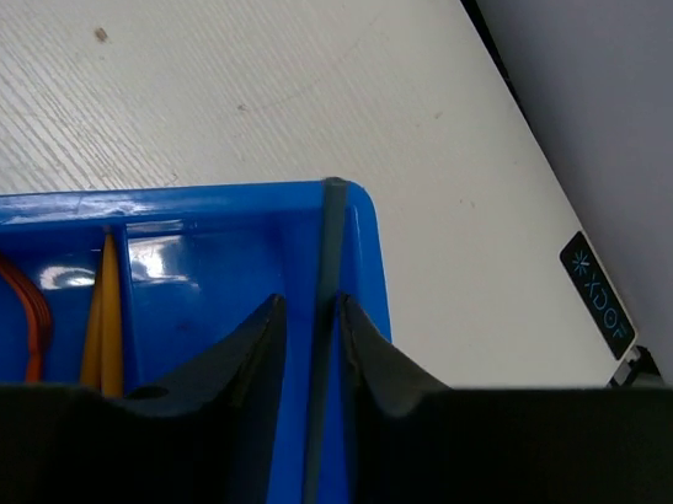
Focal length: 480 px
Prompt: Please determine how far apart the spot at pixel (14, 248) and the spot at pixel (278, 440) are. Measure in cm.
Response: 15.3 centimeters

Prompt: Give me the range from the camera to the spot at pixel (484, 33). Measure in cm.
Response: 35.5 centimeters

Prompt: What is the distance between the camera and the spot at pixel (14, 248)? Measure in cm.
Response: 19.4 centimeters

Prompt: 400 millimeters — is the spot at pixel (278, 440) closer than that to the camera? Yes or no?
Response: yes

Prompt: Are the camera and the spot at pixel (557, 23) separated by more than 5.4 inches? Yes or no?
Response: yes

